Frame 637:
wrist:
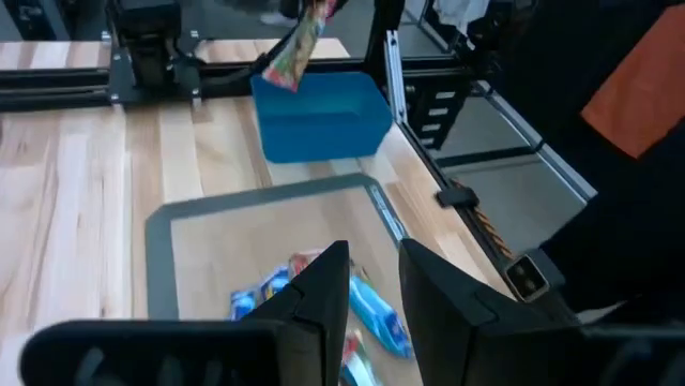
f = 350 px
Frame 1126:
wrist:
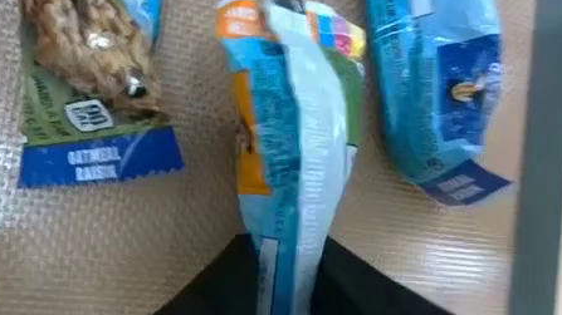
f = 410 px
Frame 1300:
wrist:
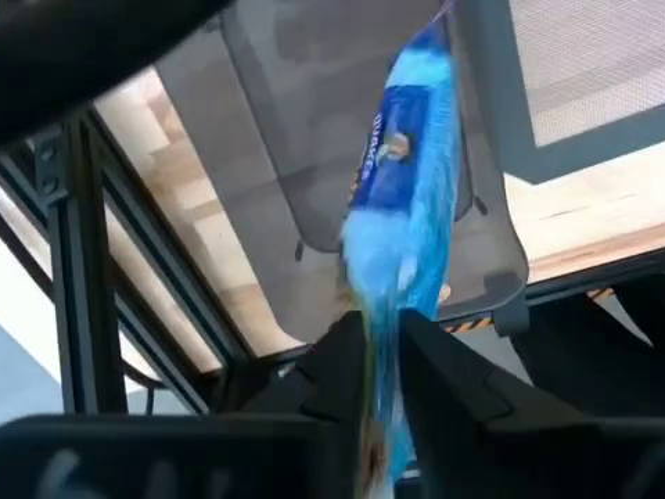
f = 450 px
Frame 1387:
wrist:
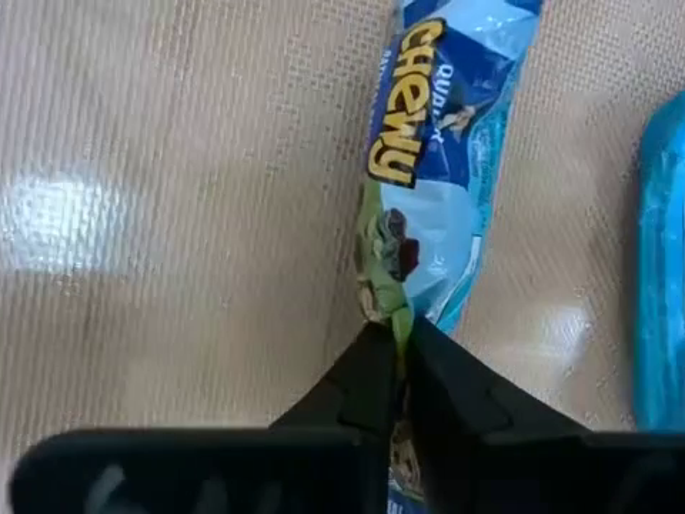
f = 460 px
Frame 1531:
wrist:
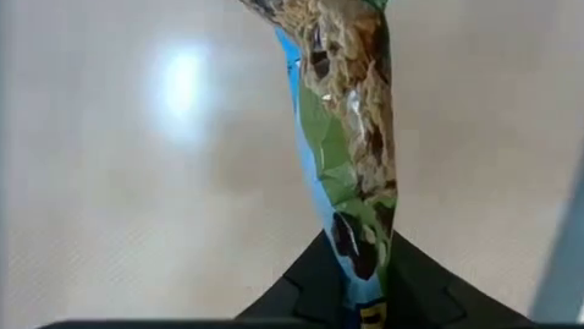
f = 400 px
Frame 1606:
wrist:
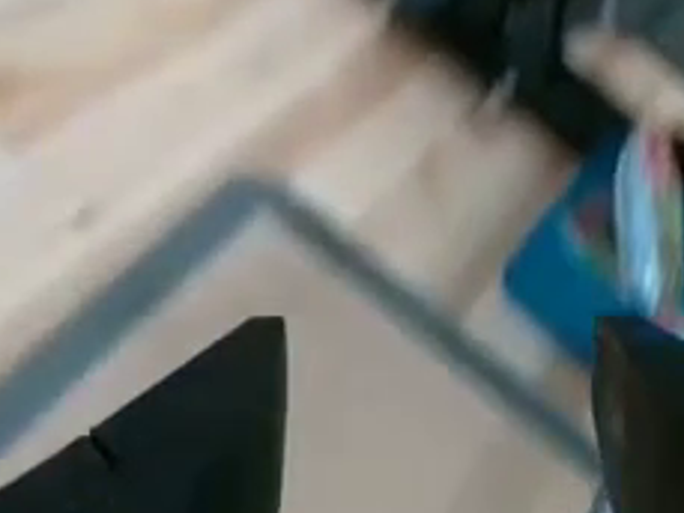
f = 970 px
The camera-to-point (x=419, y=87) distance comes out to 68.3 cm.
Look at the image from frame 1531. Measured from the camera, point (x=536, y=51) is 14.8 cm away.
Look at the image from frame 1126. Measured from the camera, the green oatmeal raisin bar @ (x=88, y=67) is 7.9 cm away.
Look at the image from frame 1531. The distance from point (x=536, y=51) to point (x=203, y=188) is 14.5 cm.
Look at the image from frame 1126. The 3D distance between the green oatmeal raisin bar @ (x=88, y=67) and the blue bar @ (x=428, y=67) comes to 8.3 cm.
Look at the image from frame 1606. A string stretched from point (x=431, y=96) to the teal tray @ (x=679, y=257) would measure 20.4 cm.
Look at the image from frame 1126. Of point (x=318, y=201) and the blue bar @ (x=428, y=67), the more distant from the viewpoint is the blue bar @ (x=428, y=67).
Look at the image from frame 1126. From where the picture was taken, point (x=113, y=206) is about 10.2 cm away.
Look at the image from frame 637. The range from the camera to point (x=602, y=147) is 178.7 cm.
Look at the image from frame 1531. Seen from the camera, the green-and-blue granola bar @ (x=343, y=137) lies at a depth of 7.4 cm.
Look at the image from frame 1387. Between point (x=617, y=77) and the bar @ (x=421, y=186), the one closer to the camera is the bar @ (x=421, y=186).
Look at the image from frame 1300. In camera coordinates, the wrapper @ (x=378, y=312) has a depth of 9.5 cm.
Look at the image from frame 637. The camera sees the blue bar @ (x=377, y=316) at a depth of 34.0 cm.
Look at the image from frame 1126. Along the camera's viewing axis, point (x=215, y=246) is 11.1 cm out.
